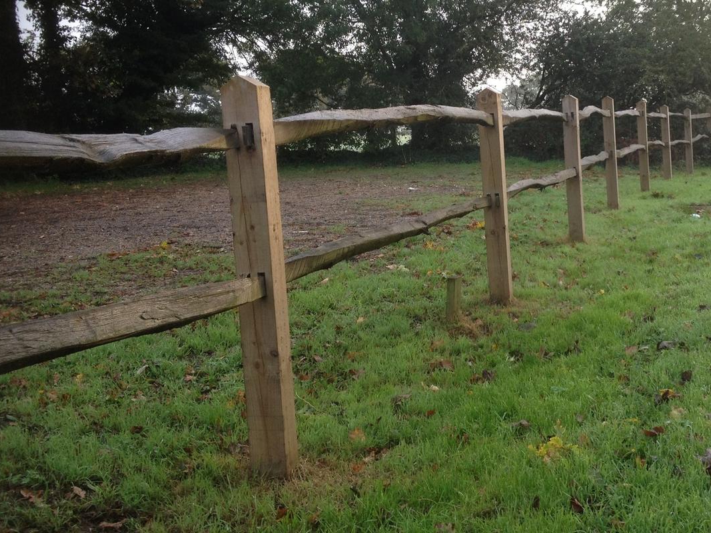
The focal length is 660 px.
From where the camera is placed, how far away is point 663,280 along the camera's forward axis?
18.0ft

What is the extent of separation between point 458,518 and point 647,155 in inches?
424

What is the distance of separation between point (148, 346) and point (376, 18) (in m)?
18.6

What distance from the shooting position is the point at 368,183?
51.0 ft

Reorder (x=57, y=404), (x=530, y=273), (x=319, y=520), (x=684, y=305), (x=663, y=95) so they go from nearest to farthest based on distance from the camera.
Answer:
(x=319, y=520)
(x=57, y=404)
(x=684, y=305)
(x=530, y=273)
(x=663, y=95)

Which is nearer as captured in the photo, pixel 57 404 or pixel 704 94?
pixel 57 404

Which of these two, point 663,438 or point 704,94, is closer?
point 663,438

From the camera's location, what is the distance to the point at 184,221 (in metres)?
9.85

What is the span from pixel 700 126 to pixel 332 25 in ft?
37.2

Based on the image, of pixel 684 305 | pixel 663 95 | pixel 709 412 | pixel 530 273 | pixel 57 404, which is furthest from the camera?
pixel 663 95

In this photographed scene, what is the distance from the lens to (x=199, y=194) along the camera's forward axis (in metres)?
14.1

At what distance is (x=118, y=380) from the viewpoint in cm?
393

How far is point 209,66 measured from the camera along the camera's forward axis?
2199 centimetres

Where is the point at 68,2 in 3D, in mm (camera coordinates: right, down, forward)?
(-7929, -7296, 18340)

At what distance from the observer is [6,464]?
2921 millimetres

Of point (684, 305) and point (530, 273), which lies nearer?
point (684, 305)

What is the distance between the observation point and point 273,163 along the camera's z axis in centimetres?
265

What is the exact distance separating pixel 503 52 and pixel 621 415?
2084 centimetres

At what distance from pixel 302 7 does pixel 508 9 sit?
6.65 m

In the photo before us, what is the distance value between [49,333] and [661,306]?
4.18 m

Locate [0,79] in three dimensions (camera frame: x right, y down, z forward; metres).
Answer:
(-9.11, -4.80, 17.09)

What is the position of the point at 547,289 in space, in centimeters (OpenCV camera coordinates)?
(160, 19, 548)

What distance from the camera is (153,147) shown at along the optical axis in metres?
2.22
